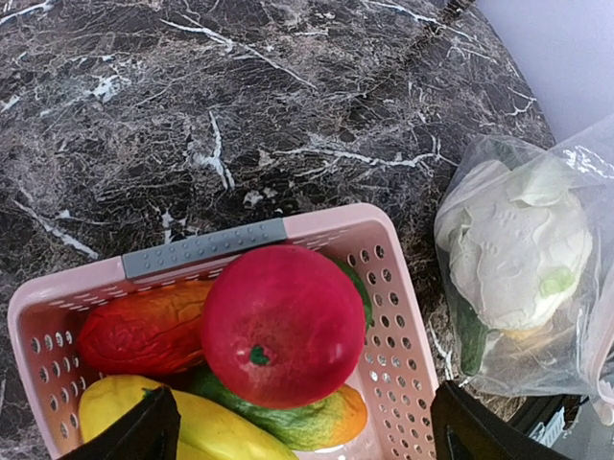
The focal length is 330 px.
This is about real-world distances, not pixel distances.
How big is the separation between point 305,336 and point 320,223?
2.71 inches

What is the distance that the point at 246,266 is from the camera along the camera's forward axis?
131mm

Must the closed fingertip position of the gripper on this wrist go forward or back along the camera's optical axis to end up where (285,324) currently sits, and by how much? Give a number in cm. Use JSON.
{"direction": "forward", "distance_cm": 2.5}

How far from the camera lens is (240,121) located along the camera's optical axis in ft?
0.855

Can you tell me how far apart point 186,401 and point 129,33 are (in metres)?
0.306

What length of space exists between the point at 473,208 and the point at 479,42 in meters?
0.446

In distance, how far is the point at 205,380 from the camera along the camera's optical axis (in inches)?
6.21

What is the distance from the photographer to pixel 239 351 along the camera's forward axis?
0.117 metres

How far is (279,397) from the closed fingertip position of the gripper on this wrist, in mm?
30

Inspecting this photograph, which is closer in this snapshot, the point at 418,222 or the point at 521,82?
the point at 418,222

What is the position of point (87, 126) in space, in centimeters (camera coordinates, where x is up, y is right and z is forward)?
(8.2, -16.6, 21.4)

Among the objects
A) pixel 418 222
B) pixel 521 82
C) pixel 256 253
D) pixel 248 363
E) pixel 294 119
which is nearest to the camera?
pixel 248 363

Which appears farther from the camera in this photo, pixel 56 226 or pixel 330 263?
pixel 56 226

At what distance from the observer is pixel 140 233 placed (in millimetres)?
214

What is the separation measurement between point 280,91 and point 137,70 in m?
0.131

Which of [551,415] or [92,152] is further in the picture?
[551,415]

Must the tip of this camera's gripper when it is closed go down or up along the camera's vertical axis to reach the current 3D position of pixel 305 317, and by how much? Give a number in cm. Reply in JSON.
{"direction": "up", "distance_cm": 2.2}

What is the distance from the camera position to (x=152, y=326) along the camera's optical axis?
15.5 cm

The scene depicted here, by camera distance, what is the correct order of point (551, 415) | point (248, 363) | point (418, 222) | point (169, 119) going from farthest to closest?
point (551, 415), point (418, 222), point (169, 119), point (248, 363)

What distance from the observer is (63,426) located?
0.114 meters

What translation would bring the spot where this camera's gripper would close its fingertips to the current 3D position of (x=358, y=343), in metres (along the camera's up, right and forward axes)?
(0.008, 0.022, 0.035)

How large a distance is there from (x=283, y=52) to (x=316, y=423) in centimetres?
31.5

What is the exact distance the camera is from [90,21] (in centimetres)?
23.0

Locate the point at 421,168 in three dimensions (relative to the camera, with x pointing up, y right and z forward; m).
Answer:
(0.065, 0.127, 0.321)

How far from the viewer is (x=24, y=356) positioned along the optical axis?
104mm

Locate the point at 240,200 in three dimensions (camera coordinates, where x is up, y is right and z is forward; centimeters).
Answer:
(2.3, -4.4, 24.5)

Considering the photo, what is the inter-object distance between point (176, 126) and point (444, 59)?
0.380 m
